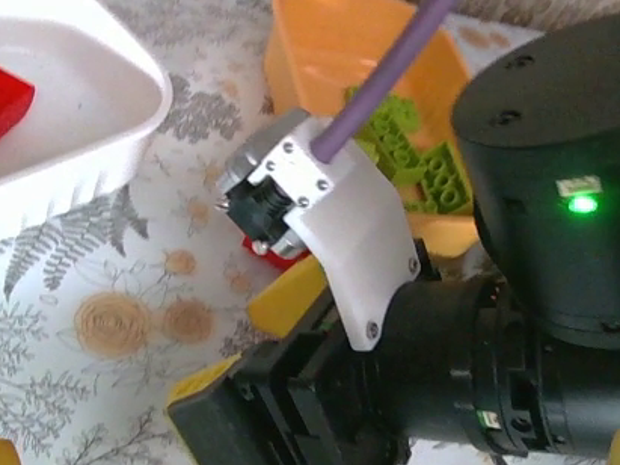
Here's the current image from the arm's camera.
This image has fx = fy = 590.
**What's the camera's distance to the spot at (x=334, y=403)? In mm, please. Roughly is fine. Say it as you would aloud.**
one hundred eighty-four millimetres

**Do you think the spot at (x=361, y=322) or the spot at (x=365, y=53) is closer to the camera?**
the spot at (x=361, y=322)

**So how far away from us is the spot at (x=340, y=192) in this picture? In mm, please. Roughly is fine. Say it as you would aloud.**
one hundred eighty-seven millimetres

